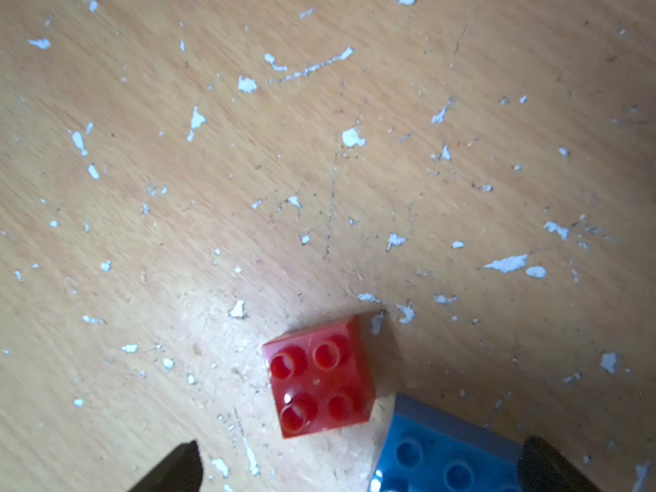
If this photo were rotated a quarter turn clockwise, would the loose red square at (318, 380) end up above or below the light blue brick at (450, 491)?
above

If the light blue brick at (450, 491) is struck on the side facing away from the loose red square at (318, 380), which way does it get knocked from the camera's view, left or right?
left

